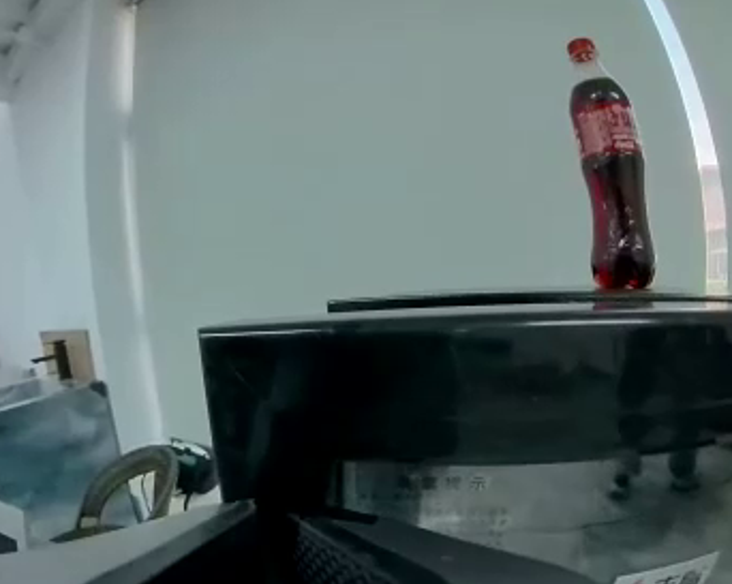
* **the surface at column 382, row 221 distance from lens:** 31.2 inches.
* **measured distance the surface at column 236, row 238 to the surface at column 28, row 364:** 64.7 inches.
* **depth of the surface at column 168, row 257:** 39.9 inches.
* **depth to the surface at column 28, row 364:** 46.9 inches.
